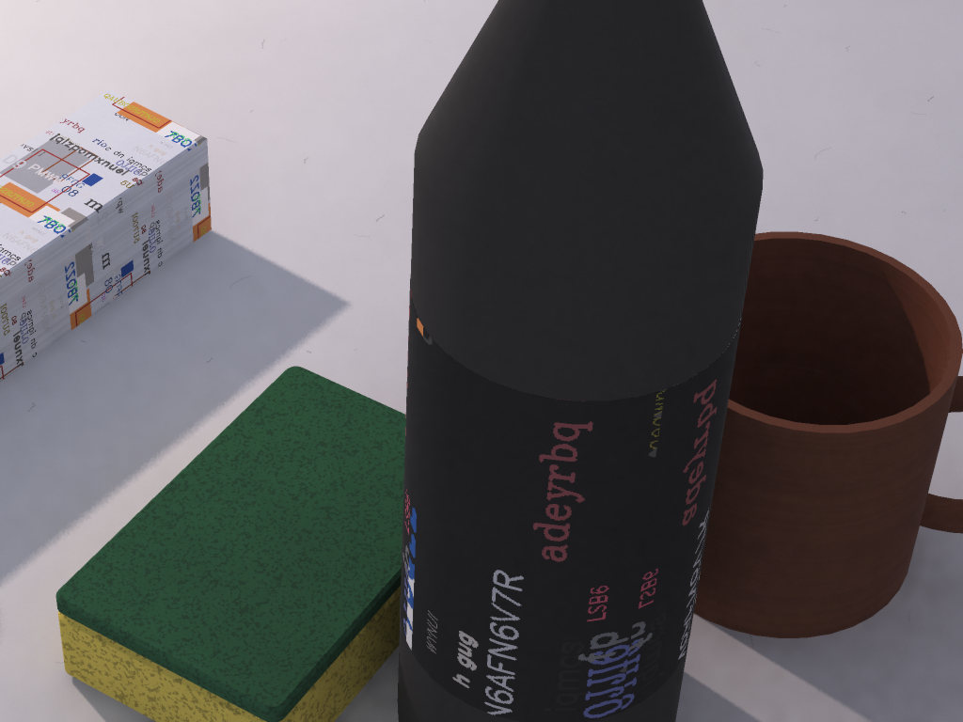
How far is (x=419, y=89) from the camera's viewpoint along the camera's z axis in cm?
82.1

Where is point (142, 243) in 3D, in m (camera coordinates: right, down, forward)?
(-0.111, -0.039, 0.722)

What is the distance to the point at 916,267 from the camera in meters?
0.756

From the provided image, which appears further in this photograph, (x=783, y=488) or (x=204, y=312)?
(x=204, y=312)

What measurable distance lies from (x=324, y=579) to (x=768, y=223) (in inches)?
9.86

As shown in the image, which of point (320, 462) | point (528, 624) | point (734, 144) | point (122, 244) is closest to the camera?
point (734, 144)

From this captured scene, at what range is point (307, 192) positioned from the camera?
0.772 m

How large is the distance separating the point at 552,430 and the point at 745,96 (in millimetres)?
372

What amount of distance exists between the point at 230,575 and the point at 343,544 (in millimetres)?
32

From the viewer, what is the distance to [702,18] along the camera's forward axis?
0.451 metres

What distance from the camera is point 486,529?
1.675 feet

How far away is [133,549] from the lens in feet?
1.965

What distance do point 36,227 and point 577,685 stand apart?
0.818 ft

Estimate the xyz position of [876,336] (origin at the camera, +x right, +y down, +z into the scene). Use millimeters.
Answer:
(115, -7, 645)

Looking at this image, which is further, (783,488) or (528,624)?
(783,488)

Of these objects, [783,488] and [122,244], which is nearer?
[783,488]

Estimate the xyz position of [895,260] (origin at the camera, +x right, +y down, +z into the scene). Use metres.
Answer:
(0.118, -0.028, 0.629)

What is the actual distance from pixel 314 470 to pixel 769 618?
0.442ft

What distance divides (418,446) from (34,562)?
0.553 feet

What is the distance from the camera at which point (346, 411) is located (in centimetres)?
64.3

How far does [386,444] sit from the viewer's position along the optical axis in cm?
63.4

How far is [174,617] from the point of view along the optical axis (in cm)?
58.2

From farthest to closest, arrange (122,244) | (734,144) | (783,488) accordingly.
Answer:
(122,244) → (783,488) → (734,144)
